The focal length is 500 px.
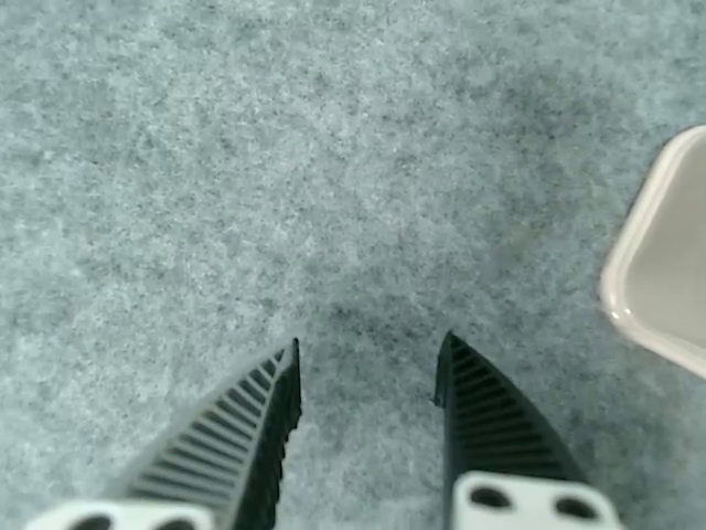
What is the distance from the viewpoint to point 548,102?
0.420ft

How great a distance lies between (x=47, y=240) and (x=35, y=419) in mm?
42

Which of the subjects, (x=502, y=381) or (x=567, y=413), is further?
(x=567, y=413)

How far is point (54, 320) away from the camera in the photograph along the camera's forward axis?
120mm

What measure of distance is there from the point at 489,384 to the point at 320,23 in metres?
0.093

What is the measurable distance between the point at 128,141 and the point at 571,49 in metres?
0.113

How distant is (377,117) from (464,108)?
0.073ft

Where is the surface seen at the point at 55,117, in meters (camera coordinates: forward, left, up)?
(0.121, 0.069, 0.034)

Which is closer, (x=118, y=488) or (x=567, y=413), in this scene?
(x=118, y=488)

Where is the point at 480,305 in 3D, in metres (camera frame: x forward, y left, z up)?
(0.127, -0.034, -0.011)

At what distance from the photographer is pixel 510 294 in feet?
0.418

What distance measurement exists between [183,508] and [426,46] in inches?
4.42

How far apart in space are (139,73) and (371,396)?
3.80 inches

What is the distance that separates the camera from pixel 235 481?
0.253ft

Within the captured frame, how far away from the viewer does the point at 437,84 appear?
12.6cm

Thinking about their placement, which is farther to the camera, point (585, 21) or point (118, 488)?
point (585, 21)

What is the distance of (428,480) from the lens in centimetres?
12.5

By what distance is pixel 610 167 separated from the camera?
12.9cm

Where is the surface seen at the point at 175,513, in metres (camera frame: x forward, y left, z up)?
(0.069, 0.023, -0.035)

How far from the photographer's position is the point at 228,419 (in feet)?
0.300

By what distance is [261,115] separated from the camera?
4.86 inches
